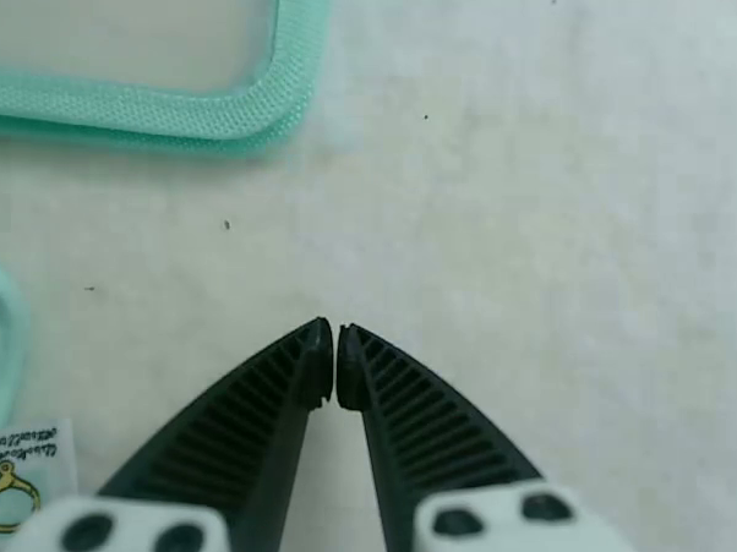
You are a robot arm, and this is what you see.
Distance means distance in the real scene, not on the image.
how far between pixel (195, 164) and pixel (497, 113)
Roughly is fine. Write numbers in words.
Ten centimetres.

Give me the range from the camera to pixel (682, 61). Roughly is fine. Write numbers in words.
Nineteen centimetres.

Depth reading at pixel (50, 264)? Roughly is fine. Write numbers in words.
Seventeen centimetres.

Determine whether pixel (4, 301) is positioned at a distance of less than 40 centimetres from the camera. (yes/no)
Yes.

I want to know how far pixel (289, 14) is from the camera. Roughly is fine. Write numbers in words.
Seventeen centimetres.

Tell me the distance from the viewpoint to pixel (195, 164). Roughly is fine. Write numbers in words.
Seventeen centimetres.

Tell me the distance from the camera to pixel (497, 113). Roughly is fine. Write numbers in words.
Eighteen centimetres.

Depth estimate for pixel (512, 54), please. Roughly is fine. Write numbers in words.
Eighteen centimetres.

